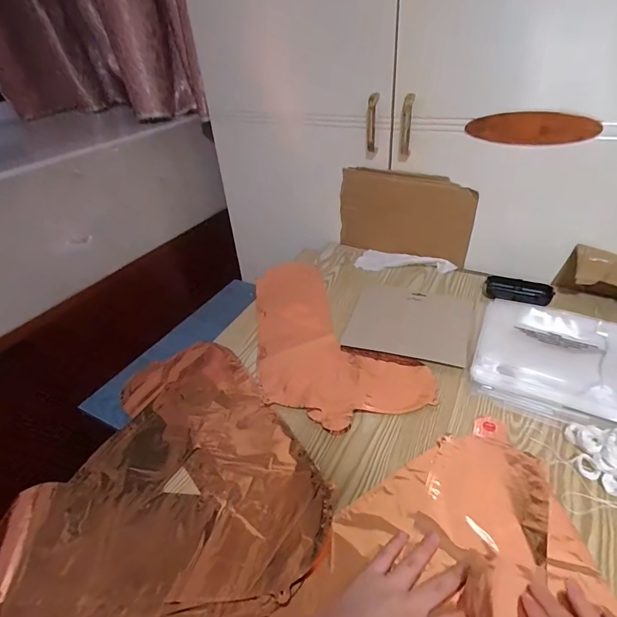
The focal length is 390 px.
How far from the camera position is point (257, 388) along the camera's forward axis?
58.0 cm

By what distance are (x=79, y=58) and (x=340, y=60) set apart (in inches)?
39.16

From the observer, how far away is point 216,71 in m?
1.00

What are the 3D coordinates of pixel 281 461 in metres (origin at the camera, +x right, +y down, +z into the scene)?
(-0.033, 0.189, 0.477)

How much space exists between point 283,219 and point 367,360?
80.1cm

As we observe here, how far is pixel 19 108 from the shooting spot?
1306mm

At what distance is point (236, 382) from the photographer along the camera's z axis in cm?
59.3

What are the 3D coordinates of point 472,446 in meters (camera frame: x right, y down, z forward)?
(0.201, 0.168, 0.474)

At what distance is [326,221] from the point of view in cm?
138.3

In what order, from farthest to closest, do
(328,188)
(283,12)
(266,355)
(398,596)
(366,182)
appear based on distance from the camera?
1. (328,188)
2. (283,12)
3. (366,182)
4. (266,355)
5. (398,596)

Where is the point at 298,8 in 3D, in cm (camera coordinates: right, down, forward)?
(-2.8, -82.7, 106.8)

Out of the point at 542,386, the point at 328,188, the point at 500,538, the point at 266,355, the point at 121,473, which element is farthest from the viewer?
the point at 328,188

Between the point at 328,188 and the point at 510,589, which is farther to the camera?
the point at 328,188

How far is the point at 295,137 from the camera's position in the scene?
1221 mm

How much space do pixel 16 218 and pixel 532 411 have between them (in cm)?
92.7

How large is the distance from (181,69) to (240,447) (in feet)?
3.83

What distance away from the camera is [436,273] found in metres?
0.81

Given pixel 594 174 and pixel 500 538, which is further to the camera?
pixel 594 174

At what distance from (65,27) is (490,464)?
1.88 metres

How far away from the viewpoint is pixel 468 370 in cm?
57.7

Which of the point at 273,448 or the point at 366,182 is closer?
the point at 273,448

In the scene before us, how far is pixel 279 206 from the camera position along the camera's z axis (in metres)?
1.28

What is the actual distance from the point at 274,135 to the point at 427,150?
0.60 metres
